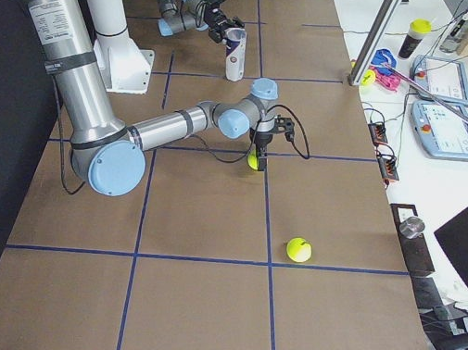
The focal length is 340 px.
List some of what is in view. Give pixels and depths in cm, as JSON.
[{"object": "white tennis ball can", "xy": [235, 36], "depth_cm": 133.2}, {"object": "orange black connector board", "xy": [386, 159], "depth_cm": 130.2}, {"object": "dark bottle yellow lid", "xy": [418, 27], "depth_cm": 156.1}, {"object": "black monitor", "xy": [467, 240], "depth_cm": 89.5}, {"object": "silver metal knob", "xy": [411, 228], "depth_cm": 108.0}, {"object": "pink and blue toy pile", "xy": [386, 73], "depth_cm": 160.9}]
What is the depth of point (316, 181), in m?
1.179
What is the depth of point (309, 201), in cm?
112.9
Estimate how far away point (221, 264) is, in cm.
100.7
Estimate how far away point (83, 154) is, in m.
0.666
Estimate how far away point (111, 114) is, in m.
0.679
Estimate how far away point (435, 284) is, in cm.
104.7
